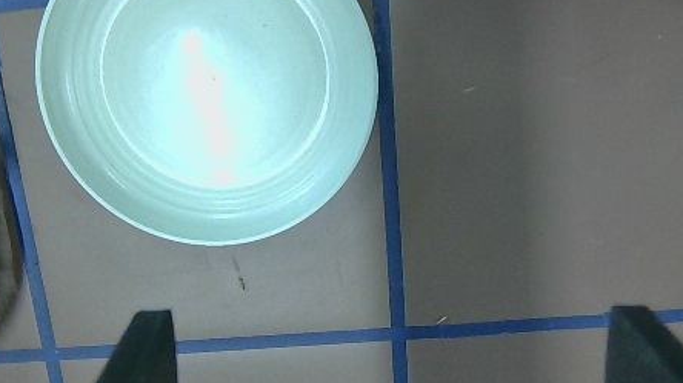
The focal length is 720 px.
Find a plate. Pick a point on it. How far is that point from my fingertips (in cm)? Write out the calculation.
Where the fingertips would meet: pixel (390, 324), depth: about 15.9 cm
Plate: pixel (208, 60), depth: about 42.5 cm
Forward = object depth - fingertip depth = 42.5 - 15.9 = 26.6 cm
Right of the fingertips: about -8.8 cm
Down from the fingertips: about -9.1 cm
Straight-line distance = sqrt(forward^2 + right^2 + down^2) = sqrt(26.6^2 + (-8.8)^2 + (-9.1)^2) = 29.5 cm
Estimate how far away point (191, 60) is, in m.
0.42
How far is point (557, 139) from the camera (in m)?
0.44
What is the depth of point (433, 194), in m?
0.45
